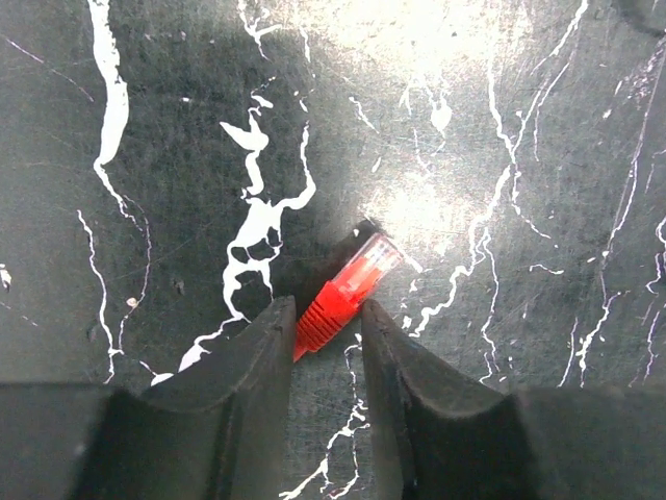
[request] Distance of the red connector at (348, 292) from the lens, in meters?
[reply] 0.141 meters
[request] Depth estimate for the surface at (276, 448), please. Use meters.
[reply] 0.100 meters
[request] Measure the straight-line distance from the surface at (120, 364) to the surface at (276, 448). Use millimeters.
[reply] 78 millimeters
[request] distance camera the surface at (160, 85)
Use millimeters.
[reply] 122 millimeters
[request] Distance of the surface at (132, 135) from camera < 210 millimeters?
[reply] yep
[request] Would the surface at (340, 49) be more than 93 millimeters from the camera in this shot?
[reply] yep
